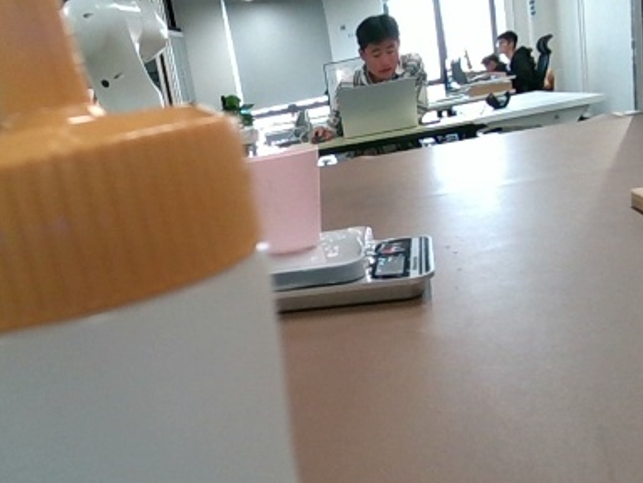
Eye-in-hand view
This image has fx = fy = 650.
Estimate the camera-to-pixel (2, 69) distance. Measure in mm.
77
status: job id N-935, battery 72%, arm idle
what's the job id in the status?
N-935
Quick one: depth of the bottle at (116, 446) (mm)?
70
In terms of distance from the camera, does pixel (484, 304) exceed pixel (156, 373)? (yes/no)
yes
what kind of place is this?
an office or lab workspace
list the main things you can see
bottle, pink cup, digital scale, laptop, people, desks, plant, robot arm
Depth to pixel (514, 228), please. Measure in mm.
685
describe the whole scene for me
A white bottle with an orange top fills the left foreground, with a pink cup on a digital scale behind it. Farther back, a person in a patterned shirt works at a laptop, and other people sit near bright windows. Part of a white robot arm shows at the upper left.
